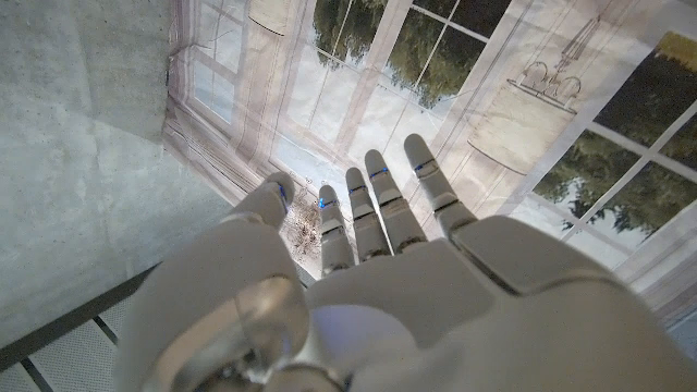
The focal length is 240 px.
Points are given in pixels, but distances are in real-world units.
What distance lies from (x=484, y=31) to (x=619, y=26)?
0.17 meters

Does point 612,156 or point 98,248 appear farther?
point 98,248

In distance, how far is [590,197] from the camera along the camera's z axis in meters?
0.39

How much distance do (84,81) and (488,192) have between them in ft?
3.53

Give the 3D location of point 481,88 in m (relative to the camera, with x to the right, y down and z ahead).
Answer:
(0.242, -0.182, 0.423)

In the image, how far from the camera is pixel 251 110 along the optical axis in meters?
0.68

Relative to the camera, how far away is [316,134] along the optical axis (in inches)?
23.67

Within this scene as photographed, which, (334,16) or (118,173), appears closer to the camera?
(334,16)

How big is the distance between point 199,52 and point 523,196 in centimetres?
88.7

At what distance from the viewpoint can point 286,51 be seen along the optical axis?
22.73 inches

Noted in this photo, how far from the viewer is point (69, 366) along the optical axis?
981mm

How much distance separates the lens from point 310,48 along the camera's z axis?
1.798ft

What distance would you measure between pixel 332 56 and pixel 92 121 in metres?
0.79

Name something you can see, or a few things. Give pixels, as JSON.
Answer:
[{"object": "window backdrop", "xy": [545, 120]}]

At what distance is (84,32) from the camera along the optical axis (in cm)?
63.6

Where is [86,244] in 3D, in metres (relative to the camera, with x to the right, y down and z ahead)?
(-0.999, 0.153, 0.943)

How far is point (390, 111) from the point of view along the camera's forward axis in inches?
19.81

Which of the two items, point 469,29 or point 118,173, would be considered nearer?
point 469,29
